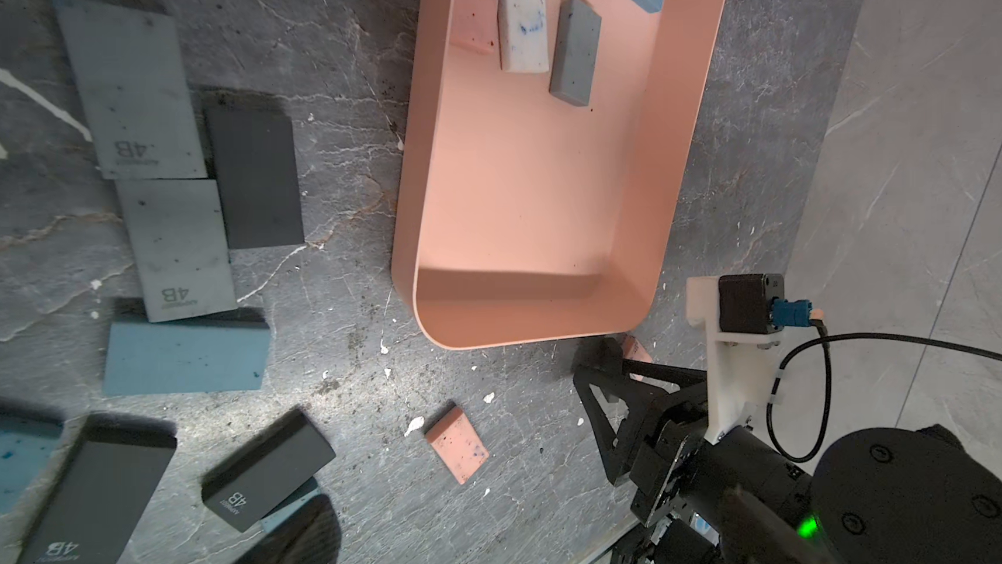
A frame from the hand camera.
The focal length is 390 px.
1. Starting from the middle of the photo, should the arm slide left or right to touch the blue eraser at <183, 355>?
left
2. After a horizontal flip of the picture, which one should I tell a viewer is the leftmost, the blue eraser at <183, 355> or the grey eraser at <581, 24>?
the grey eraser
